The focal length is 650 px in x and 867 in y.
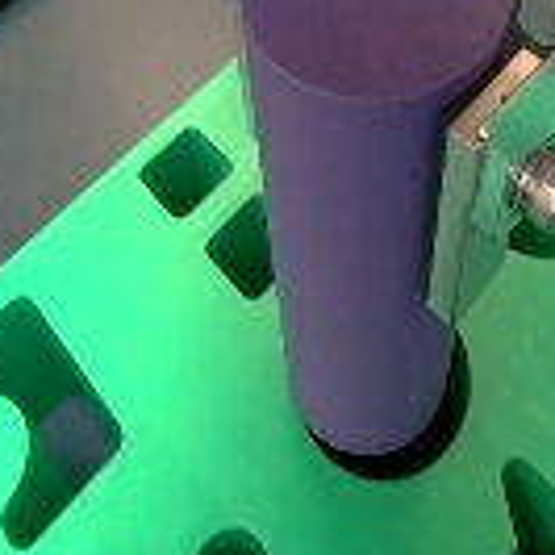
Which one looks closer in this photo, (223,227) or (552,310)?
(552,310)

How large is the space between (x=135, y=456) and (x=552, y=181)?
13.1cm

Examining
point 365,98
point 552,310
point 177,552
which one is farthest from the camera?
point 552,310

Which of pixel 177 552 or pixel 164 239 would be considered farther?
pixel 164 239

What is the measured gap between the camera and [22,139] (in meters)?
0.329

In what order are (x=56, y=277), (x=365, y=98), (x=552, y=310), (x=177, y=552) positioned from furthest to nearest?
(x=56, y=277), (x=552, y=310), (x=177, y=552), (x=365, y=98)

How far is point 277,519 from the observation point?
0.176 meters

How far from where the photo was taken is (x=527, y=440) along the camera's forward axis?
17.8 centimetres

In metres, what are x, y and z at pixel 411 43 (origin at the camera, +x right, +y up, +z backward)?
(0.023, 0.031, -0.114)

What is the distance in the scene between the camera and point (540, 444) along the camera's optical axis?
17.7cm

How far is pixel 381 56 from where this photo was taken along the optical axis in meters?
0.113

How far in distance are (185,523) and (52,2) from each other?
0.912 ft

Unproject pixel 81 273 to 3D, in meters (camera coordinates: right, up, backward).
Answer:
(-0.065, 0.001, -0.224)

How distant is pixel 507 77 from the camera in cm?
11.1

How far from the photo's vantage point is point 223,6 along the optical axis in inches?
14.23

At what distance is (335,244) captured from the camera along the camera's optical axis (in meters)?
0.132

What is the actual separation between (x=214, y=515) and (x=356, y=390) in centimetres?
5.0

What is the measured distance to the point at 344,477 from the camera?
17.9cm

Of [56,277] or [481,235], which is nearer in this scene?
[481,235]

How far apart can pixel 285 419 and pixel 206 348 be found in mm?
32

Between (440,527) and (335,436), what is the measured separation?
0.110 ft

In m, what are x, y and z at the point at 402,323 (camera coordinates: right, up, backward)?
(0.028, -0.008, -0.145)
